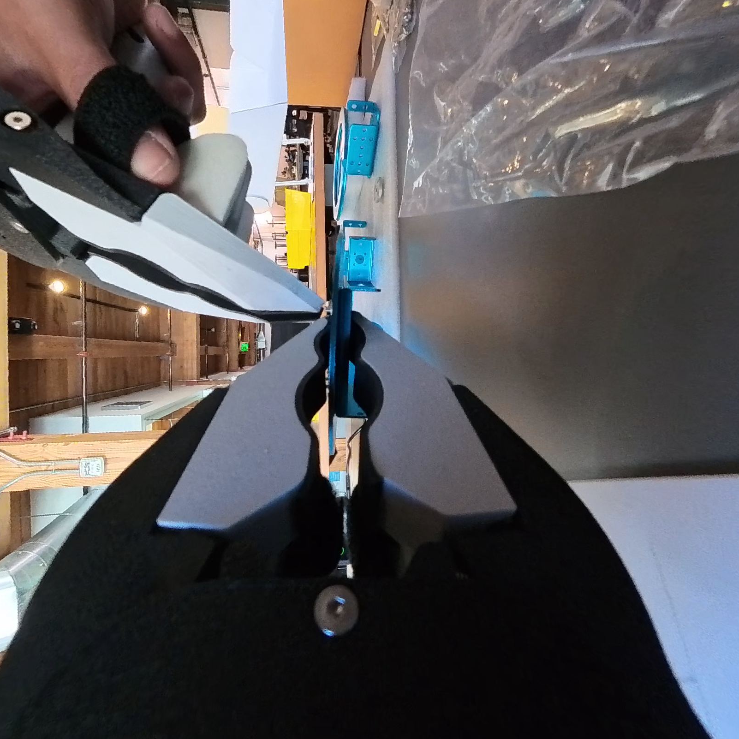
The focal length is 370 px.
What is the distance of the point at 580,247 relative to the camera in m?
0.106

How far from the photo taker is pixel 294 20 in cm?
36.9

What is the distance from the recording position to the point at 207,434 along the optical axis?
3.13 inches

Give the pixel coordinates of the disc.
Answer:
[341, 164]

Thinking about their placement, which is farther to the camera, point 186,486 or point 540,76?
point 540,76

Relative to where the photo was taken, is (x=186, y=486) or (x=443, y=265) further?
(x=443, y=265)

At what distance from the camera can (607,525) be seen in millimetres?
103

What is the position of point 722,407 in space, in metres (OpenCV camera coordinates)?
(0.066, 0.007, 0.075)

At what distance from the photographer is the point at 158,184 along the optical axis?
11.5 cm

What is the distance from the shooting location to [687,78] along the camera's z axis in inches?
3.02

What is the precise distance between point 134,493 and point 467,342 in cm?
14.3

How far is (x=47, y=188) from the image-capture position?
0.105m

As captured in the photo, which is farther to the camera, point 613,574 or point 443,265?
point 443,265

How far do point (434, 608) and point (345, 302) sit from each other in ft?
0.282

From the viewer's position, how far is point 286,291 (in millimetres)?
132

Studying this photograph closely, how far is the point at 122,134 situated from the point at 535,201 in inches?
5.26

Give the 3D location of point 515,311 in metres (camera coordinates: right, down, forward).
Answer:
(0.052, -0.021, 0.137)
